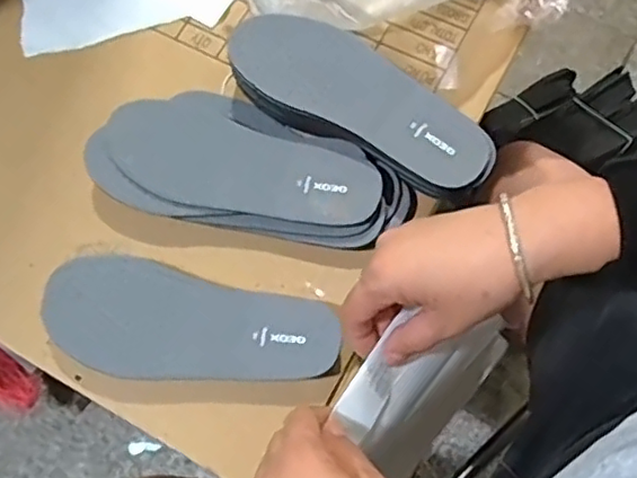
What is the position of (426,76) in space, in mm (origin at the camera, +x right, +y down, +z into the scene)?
(86, -129, 515)

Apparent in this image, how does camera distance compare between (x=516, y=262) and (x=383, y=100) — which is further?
(x=383, y=100)

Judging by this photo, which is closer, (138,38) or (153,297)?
(153,297)

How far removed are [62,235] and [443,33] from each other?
339 millimetres

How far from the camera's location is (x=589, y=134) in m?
0.916

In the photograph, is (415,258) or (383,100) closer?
(415,258)

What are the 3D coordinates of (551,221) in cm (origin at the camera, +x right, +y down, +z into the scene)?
(11.6, -0.9, 32.0)

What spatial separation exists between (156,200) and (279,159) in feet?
0.300

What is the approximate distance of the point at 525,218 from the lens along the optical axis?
1.070 feet

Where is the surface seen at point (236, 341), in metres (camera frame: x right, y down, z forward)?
(-0.055, 0.068, 0.437)

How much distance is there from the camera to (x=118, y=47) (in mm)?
534

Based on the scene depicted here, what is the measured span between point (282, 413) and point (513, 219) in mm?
203

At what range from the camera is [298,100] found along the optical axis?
452 millimetres

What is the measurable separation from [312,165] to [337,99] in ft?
0.159

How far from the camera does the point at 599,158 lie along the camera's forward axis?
904 millimetres

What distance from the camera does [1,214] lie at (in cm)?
50.2

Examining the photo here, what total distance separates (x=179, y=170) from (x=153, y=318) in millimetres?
106

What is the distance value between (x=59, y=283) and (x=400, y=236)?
0.248 m

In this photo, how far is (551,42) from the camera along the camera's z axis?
1.221 m

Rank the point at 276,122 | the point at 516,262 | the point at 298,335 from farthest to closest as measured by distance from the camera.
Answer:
1. the point at 276,122
2. the point at 298,335
3. the point at 516,262

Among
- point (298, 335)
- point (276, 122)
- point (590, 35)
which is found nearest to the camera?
point (298, 335)

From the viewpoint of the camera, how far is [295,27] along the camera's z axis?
0.475 m

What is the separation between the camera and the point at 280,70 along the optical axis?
46.2cm
